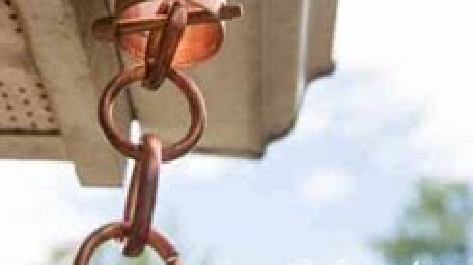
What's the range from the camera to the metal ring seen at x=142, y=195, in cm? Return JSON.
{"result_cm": 45.3}
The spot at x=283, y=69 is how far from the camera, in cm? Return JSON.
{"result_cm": 71.8}
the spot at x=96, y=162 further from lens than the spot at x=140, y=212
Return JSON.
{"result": true}
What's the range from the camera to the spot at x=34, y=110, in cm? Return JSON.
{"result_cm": 71.5}
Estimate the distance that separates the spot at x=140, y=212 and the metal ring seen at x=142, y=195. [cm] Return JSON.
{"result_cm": 0.6}
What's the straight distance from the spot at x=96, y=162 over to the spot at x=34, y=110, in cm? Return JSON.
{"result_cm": 5.3}
